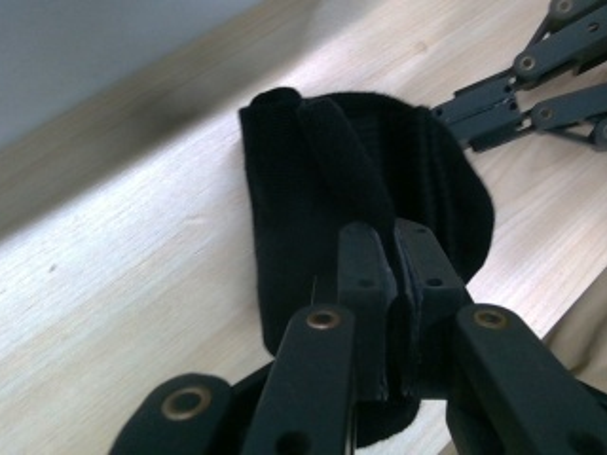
[request] So how far away from us is the cloth near (357, 179) in this picture? Give it in millimetres. Number only.
[reply] 106
[request] What distance is the surface at (296, 44) from the camera at? Give it in millimetres. Number only.
[reply] 171
[request] Estimate the depth separation of the surface at (604, 207) relative to the surface at (126, 35). Give it in millimetres. Number only.
[reply] 82
[request] Where along the depth axis is the surface at (469, 412), counting from the camera? Give it in millimetres. Number only.
[reply] 67
